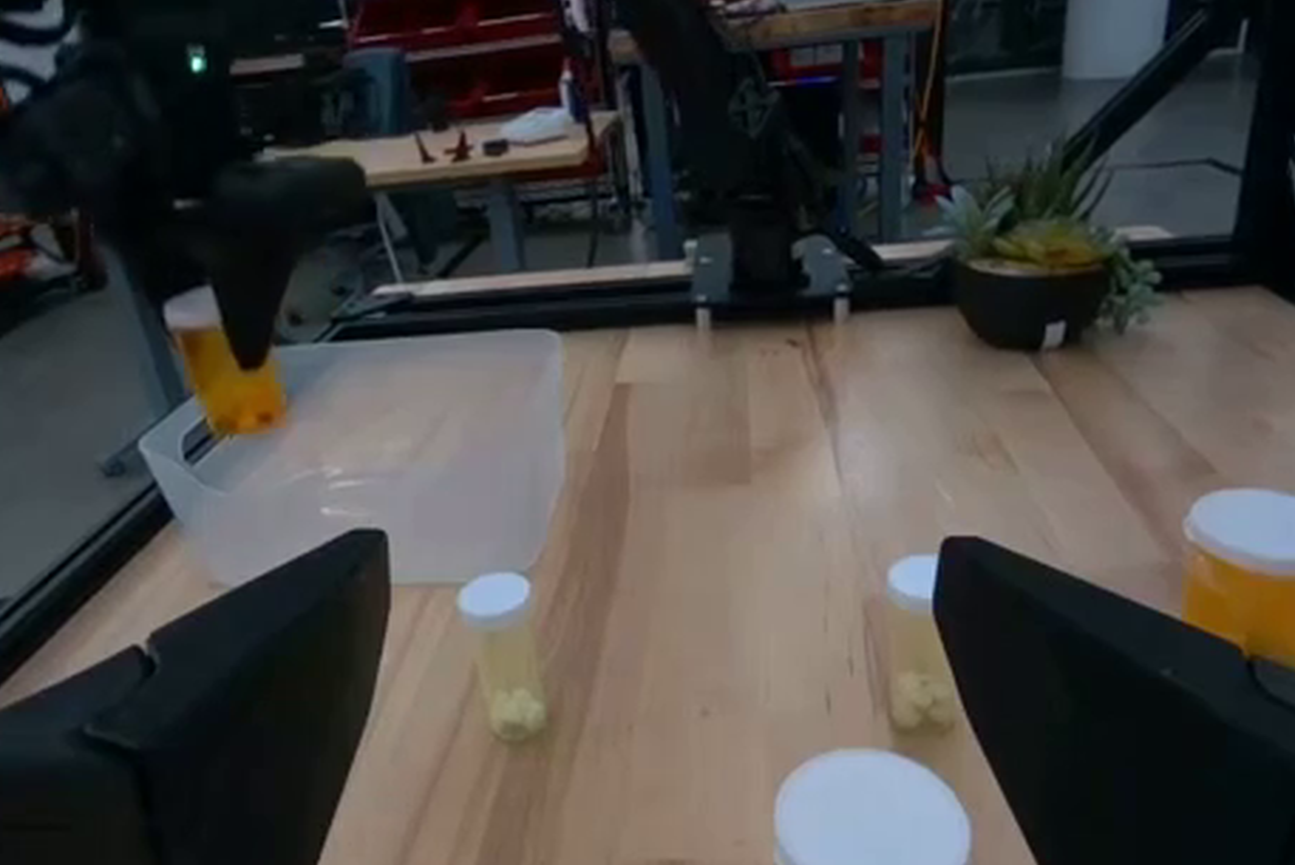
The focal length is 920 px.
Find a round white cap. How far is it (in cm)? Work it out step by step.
Pixel: (494, 599)
Opposite edges: (457, 601), (528, 601)
Apparent span = 528 - 457 = 71 px
True span ~ 2.5 cm
Distance from the camera = focal length * true span / apparent span = 920 * 2.5 / 71 = 32.4 cm
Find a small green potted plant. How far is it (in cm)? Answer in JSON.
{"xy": [1049, 273], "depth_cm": 57.9}
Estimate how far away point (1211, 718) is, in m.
0.066
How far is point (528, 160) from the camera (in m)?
2.201
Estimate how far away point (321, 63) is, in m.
3.086
